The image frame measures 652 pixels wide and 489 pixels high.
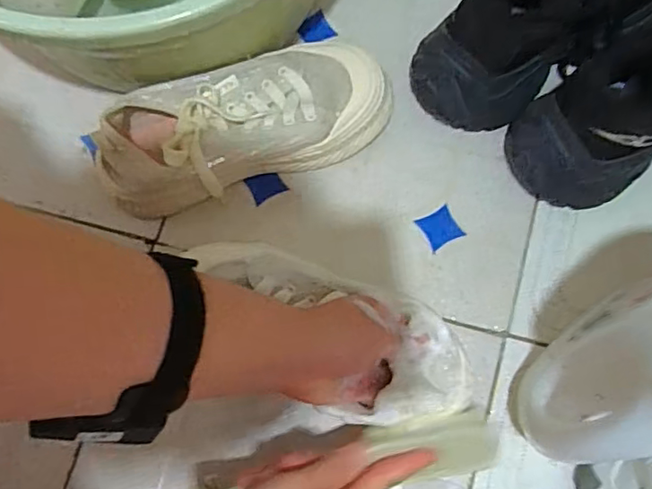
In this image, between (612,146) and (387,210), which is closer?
(612,146)

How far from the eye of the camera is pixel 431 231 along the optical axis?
0.478 m

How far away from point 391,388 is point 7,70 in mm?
437

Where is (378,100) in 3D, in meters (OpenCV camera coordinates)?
(0.042, -0.112, 0.459)

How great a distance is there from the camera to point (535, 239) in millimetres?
470

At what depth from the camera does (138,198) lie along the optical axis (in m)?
0.458

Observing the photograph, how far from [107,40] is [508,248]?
33.0 cm

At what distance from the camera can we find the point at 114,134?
17.10 inches

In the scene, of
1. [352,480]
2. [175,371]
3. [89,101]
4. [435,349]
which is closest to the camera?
[175,371]

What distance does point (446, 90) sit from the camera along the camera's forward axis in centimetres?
46.3

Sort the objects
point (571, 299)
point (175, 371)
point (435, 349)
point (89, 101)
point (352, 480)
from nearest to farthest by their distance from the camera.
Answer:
point (175, 371), point (352, 480), point (435, 349), point (571, 299), point (89, 101)

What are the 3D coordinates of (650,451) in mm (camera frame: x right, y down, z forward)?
(154, 98, 256)

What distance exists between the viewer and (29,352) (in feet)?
0.730

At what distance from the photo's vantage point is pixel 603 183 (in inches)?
17.63

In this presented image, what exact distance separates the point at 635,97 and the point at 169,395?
366mm

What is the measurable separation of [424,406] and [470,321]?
9.4 cm

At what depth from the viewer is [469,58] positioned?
450mm

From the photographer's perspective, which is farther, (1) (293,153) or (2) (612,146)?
(1) (293,153)

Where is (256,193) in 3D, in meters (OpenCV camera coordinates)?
(-0.059, -0.042, 0.494)

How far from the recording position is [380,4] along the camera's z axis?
1.804 feet

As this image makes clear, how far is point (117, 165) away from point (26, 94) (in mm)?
155

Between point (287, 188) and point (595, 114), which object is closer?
point (595, 114)
